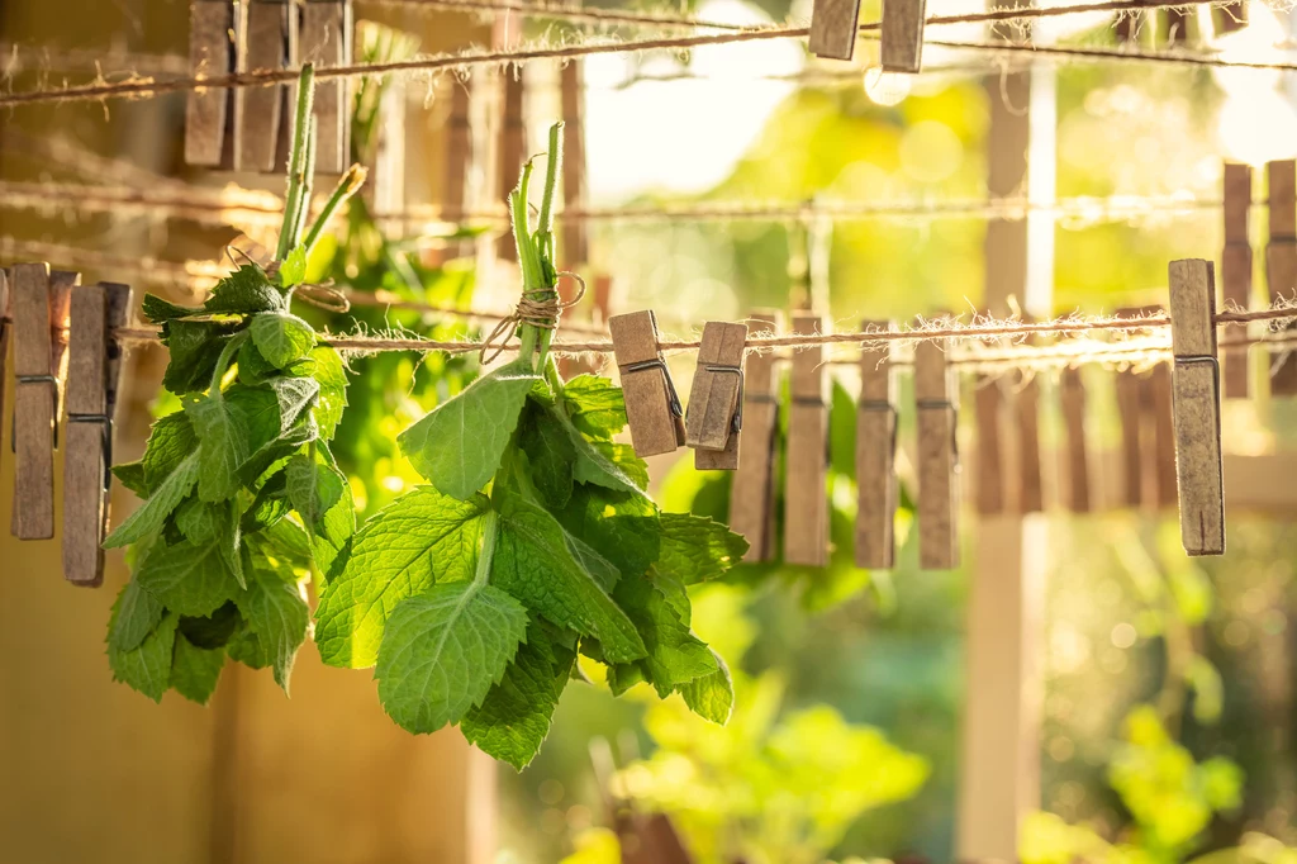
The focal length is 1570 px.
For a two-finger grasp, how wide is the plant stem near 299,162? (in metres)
0.004 m
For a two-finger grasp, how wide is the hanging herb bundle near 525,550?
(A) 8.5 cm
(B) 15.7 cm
(A) 8.5 cm
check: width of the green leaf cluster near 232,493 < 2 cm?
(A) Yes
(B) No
(B) No
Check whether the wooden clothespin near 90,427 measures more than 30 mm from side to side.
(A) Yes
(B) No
(B) No
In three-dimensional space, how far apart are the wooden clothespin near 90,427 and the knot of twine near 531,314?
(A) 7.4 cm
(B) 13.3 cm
(B) 13.3 cm
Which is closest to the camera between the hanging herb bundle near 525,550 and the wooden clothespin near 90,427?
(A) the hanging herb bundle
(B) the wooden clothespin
(A) the hanging herb bundle
